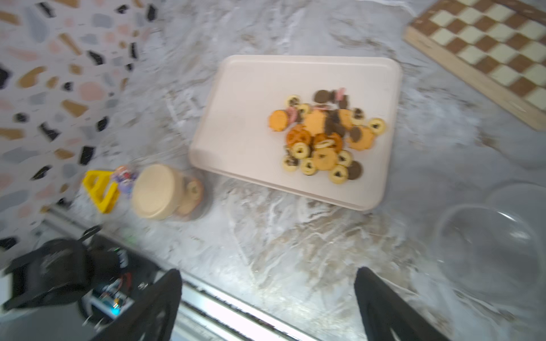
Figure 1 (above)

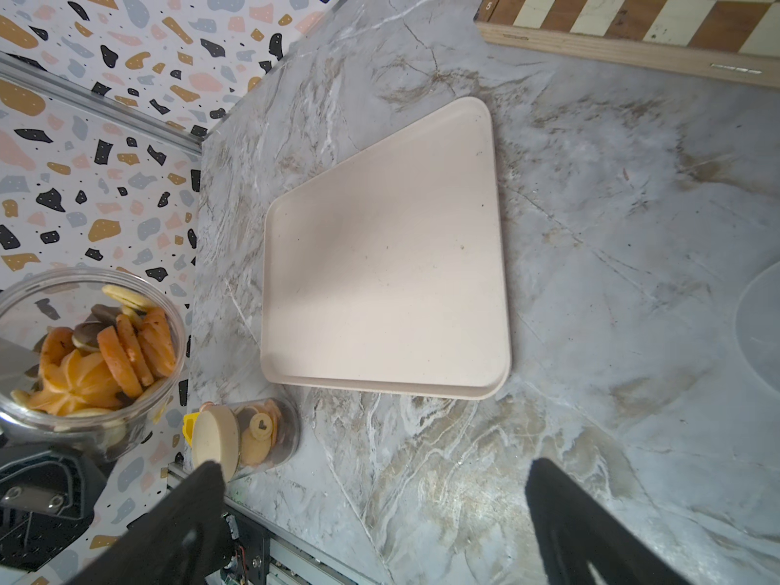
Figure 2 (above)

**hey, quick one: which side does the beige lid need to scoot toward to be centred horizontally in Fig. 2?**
right

